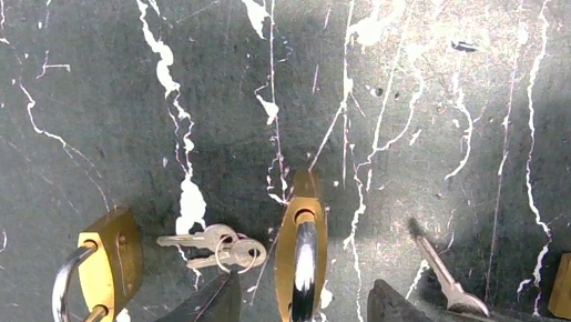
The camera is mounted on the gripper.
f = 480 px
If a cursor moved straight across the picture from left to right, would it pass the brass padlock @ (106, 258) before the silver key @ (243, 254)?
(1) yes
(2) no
(1)
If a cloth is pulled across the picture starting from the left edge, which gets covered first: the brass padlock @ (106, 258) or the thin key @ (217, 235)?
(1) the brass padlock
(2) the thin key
(1)
